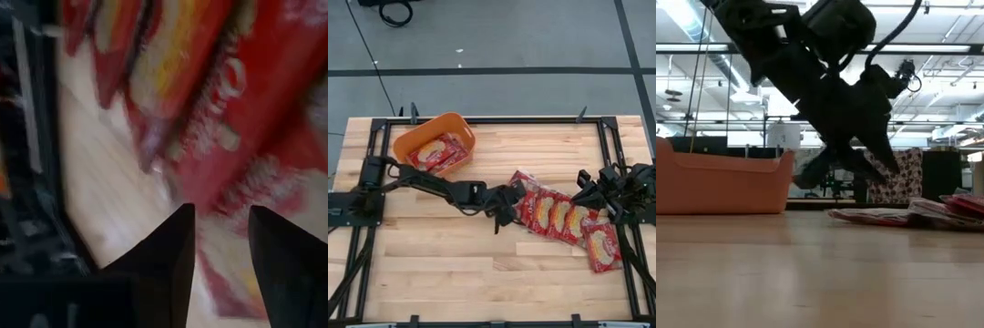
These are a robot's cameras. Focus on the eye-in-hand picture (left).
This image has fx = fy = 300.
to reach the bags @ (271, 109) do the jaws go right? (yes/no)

yes

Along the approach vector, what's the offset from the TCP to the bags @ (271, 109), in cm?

0.6 cm along the approach axis.

